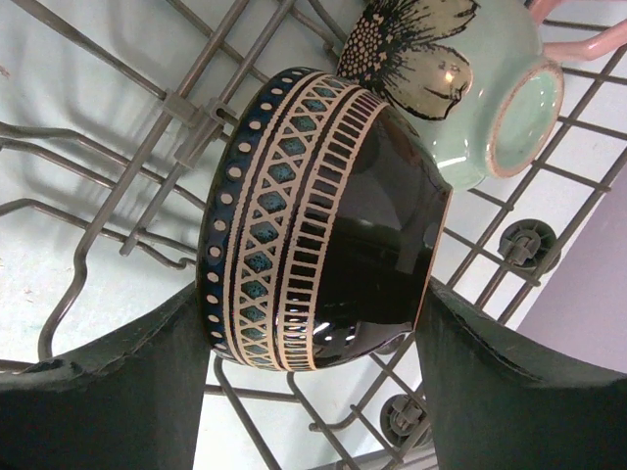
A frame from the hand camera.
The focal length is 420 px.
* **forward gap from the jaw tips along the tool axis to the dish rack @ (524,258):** 5 centimetres
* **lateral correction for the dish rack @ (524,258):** 11 centimetres right
